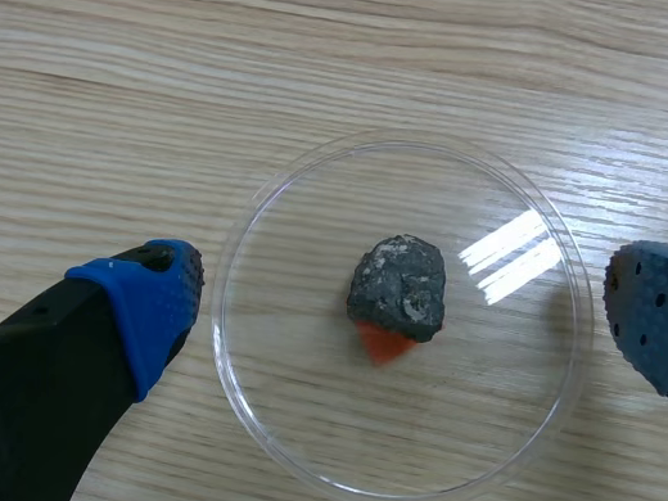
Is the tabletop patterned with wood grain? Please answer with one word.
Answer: Yes
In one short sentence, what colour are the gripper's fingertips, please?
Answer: The gripper's fingertips are blue.
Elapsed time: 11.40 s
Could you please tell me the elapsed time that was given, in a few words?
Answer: 11.40 s
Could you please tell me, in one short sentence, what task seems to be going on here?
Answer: A gripper seems to be getting ready to pick up or place a rock-like lump in a clear round dish.
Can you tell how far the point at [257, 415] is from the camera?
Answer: Estimated at 5.0 inches.
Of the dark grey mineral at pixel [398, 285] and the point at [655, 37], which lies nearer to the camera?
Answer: Closer: the dark grey mineral at pixel [398, 285]
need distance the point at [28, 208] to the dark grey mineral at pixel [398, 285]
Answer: About 4.3 inches.
